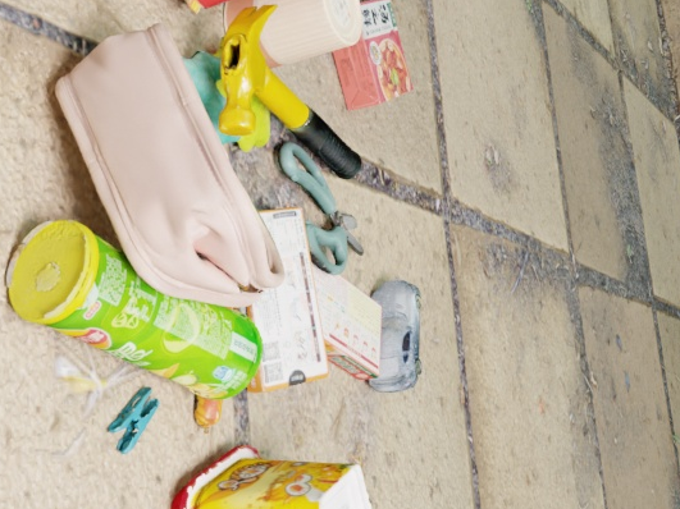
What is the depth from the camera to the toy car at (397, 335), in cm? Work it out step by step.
Opposite edges: (397, 280), (394, 392)
True size across the line of sight ≈ 11.5 cm
Apparent size = √((397 − 394)² + (392 − 280)²) = 112 px
Focal length ≈ 1180 px
Depth = focal length × true size / apparent size = 1180 × 11.5 / 112 = 121.2 cm
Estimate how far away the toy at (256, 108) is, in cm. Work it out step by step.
Opposite edges: (217, 79), (265, 146)
True size across the line of sight ≈ 7.5 cm
Apparent size = √((265 − 217)² + (146 − 79)²) = 82 px
Depth = focal length × true size / apparent size = 1180 × 7.5 / 82 = 107.9 cm
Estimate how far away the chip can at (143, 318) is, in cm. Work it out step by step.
Opposite edges: (12, 252), (255, 373)
True size across the line of sight ≈ 19.5 cm
Apparent size = √((255 − 12)² + (373 − 252)²) = 271 px
Depth = focal length × true size / apparent size = 1180 × 19.5 / 271 = 84.9 cm
